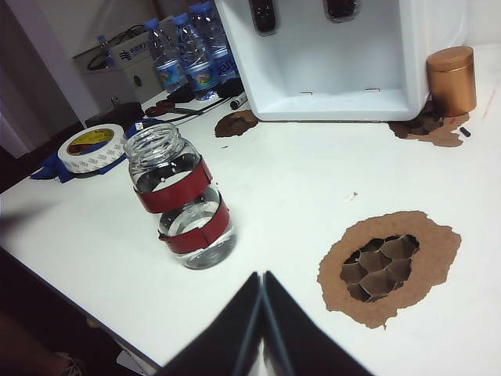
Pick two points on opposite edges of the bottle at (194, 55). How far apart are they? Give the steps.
True size ≈ 6.0 cm
Edge pixels: (180, 62), (208, 50)
Apparent size = √((208 - 180)² + (62 - 50)²) = 30 px
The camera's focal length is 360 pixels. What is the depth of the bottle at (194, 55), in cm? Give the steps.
Depth = focal length × true size / apparent size = 360 × 6.0 / 30 = 72.0 cm
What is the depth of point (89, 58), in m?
2.200
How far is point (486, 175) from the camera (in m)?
0.308
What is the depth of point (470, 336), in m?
0.205
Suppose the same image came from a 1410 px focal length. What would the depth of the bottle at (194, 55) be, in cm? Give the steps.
Depth = focal length × true size / apparent size = 1410 × 6.0 / 30 = 282.0 cm
